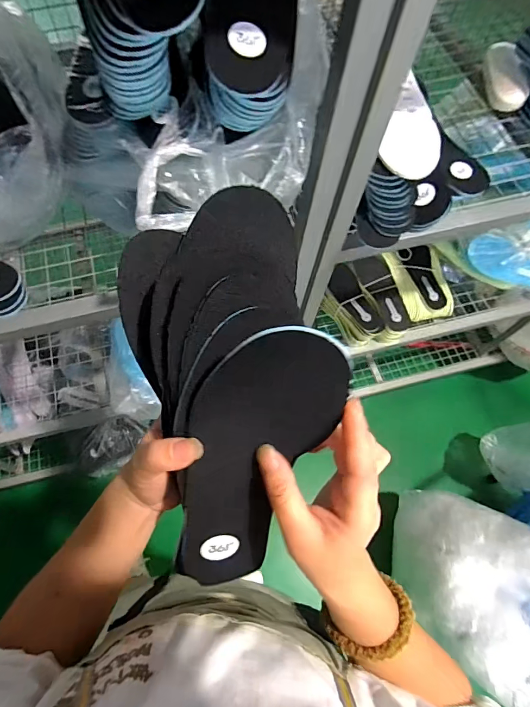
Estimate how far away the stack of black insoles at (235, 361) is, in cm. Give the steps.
Edge pixels: (167, 230), (245, 578)
Physical size ≈ 23.1 cm
Size in pixels = √((245 - 167)² + (578 - 230)²) = 357 px
Focal length ≈ 380 px
Distance from the camera = focal length · physical size / size in pixels = 380 · 23.1 / 357 = 24.6 cm
